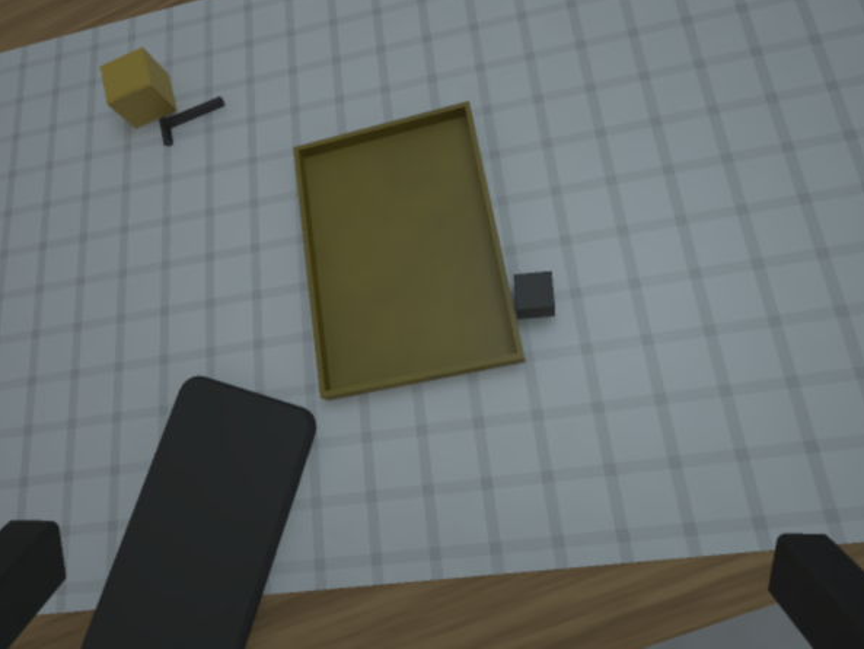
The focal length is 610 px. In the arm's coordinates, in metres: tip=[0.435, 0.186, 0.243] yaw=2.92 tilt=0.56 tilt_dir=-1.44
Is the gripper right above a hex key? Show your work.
Hex key: pixel (187, 117)
Going straight down, the gripper lands at: (506, 503)
Error right in the picture ≈ -0.186 m
Error up in the picture ≈ 0.214 m
Picture right, in the arm's axes = (cos(yaw), sin(yaw)) = (cos(2.92), sin(2.92)) = (-0.976, 0.220)
Picture up, in the arm's axes = (-sin(yaw), cos(yaw)) = (-0.220, -0.976)
Move = error right × picture right + error up × picture up = -0.186 × (-0.976, 0.220) + 0.214 × (-0.220, -0.976) = (0.134, -0.250) m
New position = tip + move = (0.435, 0.186) + (0.134, -0.250) = (0.569, -0.064) m
Distance to move = √(0.134² + (-0.250)²) = 0.284 m
Lined up (within 0.02 m)? 0.284 ≥ 0.02, so no
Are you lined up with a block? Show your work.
Block: pixel (533, 295)
Going straight down, the gripper lands at: (506, 503)
Error right in the picture ≈ 0.016 m
Error up in the picture ≈ 0.092 m
Picture right, in the arm's axes = (cos(yaw), sin(yaw)) = (cos(2.92), sin(2.92)) = (-0.976, 0.220)
Picture up, in the arm's axes = (-sin(yaw), cos(yaw)) = (-0.220, -0.976)
Move = error right × picture right + error up × picture up = 0.016 × (-0.976, 0.220) + 0.092 × (-0.220, -0.976) = (-0.036, -0.086) m
New position = tip + move = (0.435, 0.186) + (-0.036, -0.086) = (0.399, 0.100) m
Distance to move = √((-0.036)² + (-0.086)²) = 0.093 m
Lined up (within 0.02 m)? 0.093 ≥ 0.02, so no
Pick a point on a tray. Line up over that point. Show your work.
Tray: pixel (402, 255)
Going straight down, the gripper lands at: (506, 503)
Error right in the picture ≈ -0.051 m
Error up in the picture ≈ 0.120 m
Picture right, in the arm's axes = (cos(yaw), sin(yaw)) = (cos(2.92), sin(2.92)) = (-0.976, 0.220)
Picture up, in the arm's axes = (-sin(yaw), cos(yaw)) = (-0.220, -0.976)
Move = error right × picture right + error up × picture up = -0.051 × (-0.976, 0.220) + 0.120 × (-0.220, -0.976) = (0.023, -0.128) m
New position = tip + move = (0.435, 0.186) + (0.023, -0.128) = (0.458, 0.058) m
Distance to move = √(0.023² + (-0.128)²) = 0.130 m
Lined up before moving (within 0.02 m)? 0.130 ≥ 0.02, so no
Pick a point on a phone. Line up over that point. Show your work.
Phone: pixel (206, 522)
Going straight down, the gripper lands at: (506, 503)
Error right in the picture ≈ -0.142 m
Error up in the picture ≈ -0.014 m
Picture right, in the arm's axes = (cos(yaw), sin(yaw)) = (cos(2.92), sin(2.92)) = (-0.976, 0.220)
Picture up, in the arm's axes = (-sin(yaw), cos(yaw)) = (-0.220, -0.976)
Move = error right × picture right + error up × picture up = -0.142 × (-0.976, 0.220) + (-0.014) × (-0.220, -0.976) = (0.142, -0.018) m
New position = tip + move = (0.435, 0.186) + (0.142, -0.018) = (0.577, 0.168) m
Distance to move = √(0.142² + (-0.018)²) = 0.143 m
Lined up before moving (within 0.02 m)? 0.143 ≥ 0.02, so no
